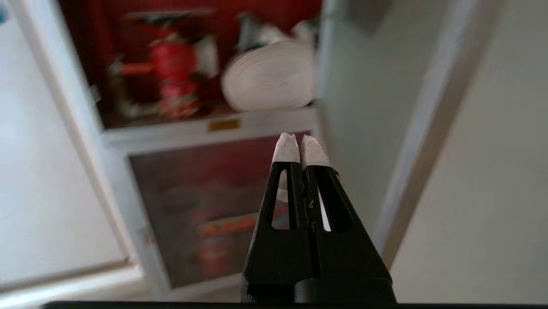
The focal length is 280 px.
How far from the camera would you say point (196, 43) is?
2.386 ft

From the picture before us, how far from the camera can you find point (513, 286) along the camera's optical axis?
460 mm

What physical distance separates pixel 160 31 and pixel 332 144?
1.847 ft

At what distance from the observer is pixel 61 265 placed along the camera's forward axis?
1.182m

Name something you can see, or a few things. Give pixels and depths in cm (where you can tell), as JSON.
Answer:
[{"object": "hose", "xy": [270, 79], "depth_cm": 79.7}, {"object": "door", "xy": [364, 86]}]

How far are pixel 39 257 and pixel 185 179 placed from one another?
81.0cm

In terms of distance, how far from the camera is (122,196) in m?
0.834

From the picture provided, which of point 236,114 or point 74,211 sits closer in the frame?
point 236,114

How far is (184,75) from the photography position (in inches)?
29.09

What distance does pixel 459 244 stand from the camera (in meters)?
0.540

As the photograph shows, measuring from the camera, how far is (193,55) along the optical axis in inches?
28.45

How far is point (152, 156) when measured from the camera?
0.788 m

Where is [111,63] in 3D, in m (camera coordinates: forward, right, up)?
(0.699, -0.412, 0.226)

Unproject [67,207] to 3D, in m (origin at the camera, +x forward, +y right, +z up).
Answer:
(1.040, -0.780, -0.199)

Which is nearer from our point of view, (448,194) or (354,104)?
(448,194)

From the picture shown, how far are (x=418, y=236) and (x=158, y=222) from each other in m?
0.772

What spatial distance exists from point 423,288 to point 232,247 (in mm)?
683

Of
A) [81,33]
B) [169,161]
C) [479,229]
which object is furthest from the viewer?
[169,161]
